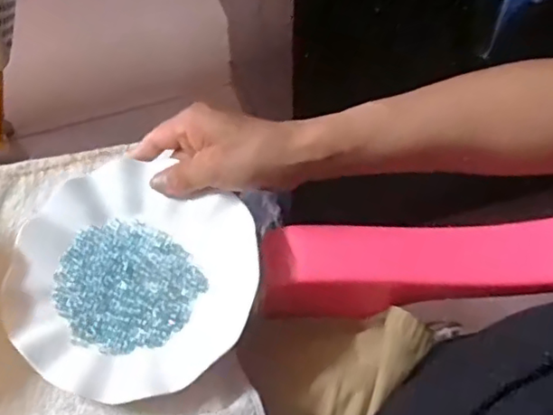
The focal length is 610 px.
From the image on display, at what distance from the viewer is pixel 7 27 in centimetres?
57.8

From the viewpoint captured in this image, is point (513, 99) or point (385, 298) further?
point (385, 298)

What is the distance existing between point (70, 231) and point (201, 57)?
124.8 cm

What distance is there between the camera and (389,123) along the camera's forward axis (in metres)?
0.45

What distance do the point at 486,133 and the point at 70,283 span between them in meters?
0.32

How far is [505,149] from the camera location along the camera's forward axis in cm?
46.3

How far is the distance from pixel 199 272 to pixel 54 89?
4.109 ft

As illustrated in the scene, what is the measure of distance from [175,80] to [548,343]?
1418mm

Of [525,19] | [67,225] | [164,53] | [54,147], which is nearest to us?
[67,225]

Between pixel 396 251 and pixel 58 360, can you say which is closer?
pixel 58 360

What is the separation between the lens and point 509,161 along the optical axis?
0.47 m

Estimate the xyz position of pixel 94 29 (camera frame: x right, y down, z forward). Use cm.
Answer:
(-48.8, -47.5, 152.4)

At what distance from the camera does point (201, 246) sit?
18.19 inches

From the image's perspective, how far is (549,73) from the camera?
44.1 cm

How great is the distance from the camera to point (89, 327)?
42.9 centimetres

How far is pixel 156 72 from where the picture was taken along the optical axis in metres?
1.63

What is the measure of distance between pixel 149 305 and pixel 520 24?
0.45 m

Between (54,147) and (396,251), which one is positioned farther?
(54,147)

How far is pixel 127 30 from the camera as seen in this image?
1.55 metres

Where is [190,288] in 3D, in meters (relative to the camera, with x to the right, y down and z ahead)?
(-0.066, 0.059, 0.448)

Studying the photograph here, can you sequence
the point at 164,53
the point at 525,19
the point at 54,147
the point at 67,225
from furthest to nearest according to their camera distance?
the point at 164,53
the point at 54,147
the point at 525,19
the point at 67,225

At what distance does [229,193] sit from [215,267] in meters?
0.06

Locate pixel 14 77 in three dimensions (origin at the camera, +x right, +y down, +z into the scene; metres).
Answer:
(-0.679, -0.335, 1.458)
